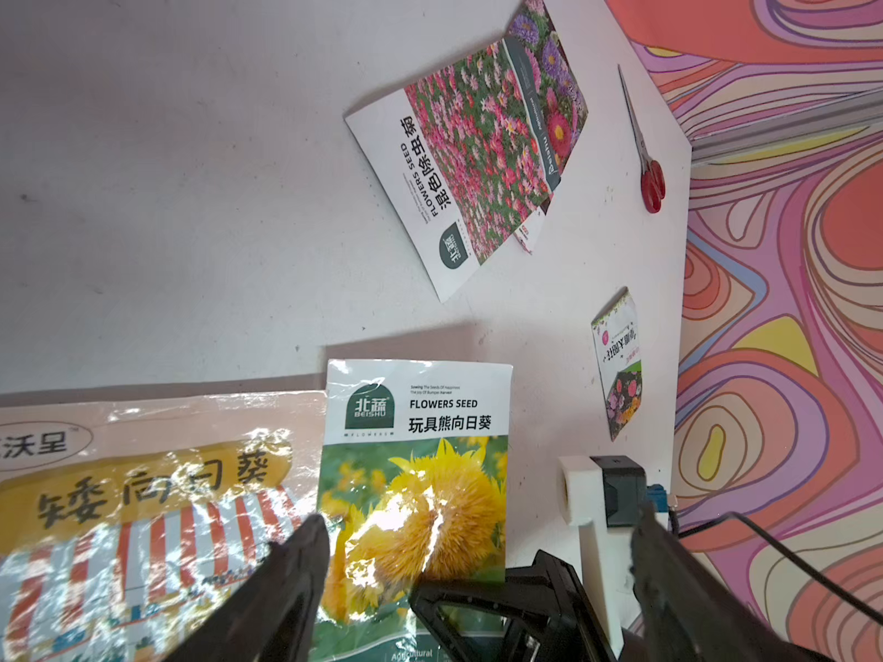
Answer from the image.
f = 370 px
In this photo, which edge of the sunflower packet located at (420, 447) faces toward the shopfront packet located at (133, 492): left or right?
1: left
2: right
1: left

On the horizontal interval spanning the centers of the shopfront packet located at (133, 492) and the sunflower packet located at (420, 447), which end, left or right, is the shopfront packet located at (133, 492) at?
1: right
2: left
2: left

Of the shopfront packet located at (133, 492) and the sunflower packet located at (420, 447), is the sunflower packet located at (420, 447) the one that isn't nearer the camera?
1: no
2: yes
2: yes

